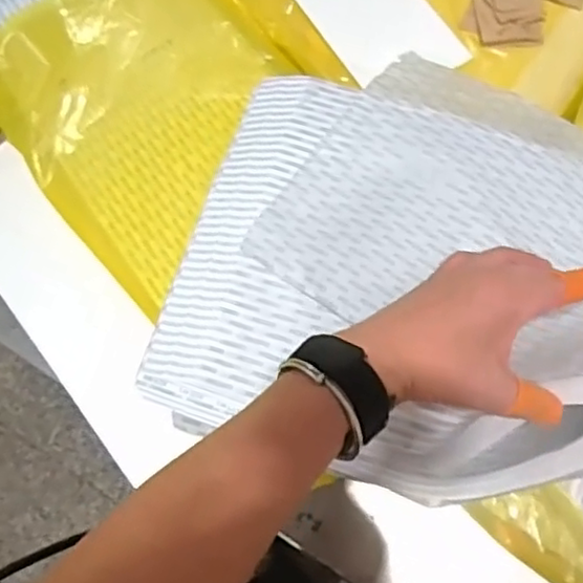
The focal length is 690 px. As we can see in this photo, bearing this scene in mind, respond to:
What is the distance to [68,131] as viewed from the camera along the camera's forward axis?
624mm

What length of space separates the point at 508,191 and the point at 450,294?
7.75 inches

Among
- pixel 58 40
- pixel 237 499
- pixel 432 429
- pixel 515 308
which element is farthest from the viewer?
pixel 58 40

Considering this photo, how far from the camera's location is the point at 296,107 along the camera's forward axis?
0.59 m

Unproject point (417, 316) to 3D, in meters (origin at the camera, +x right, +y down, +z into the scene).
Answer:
(0.070, 0.013, 0.387)

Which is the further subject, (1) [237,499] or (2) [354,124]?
(2) [354,124]

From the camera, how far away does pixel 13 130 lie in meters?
0.62

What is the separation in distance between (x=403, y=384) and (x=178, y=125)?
0.36 meters

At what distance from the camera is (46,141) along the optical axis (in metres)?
0.62

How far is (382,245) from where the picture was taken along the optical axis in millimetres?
533

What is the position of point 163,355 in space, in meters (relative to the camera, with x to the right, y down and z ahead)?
(-0.100, 0.049, 0.553)

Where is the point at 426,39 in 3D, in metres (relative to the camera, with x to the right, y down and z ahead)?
(0.131, -0.245, 0.651)

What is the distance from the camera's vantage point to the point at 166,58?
2.095ft

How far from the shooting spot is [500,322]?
0.39 m

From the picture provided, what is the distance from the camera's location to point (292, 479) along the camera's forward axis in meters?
0.33

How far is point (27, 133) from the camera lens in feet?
2.04

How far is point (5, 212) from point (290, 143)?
280 millimetres

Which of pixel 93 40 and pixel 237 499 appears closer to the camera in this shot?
pixel 237 499

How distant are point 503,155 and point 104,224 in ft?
1.15

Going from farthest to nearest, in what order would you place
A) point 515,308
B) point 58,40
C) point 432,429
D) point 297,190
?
point 58,40 > point 297,190 > point 432,429 > point 515,308

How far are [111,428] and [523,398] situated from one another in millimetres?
402

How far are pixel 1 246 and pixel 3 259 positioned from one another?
0.01 meters

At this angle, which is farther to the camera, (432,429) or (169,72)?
(169,72)
